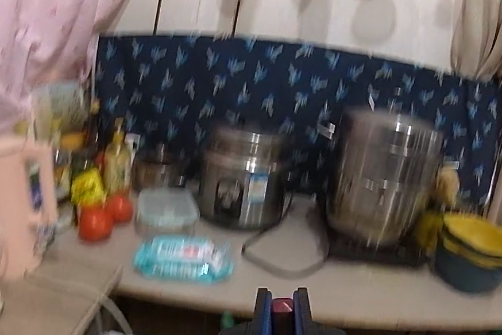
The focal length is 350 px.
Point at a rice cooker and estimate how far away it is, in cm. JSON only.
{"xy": [244, 184], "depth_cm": 88.5}
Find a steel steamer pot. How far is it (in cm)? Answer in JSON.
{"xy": [388, 184], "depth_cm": 81.1}
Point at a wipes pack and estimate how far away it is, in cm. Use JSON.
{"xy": [184, 258], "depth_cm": 69.7}
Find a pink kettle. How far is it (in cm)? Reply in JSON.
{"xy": [9, 212], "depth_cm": 48.7}
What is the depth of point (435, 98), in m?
1.097
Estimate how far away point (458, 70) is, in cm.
115.1
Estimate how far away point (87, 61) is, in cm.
101.0
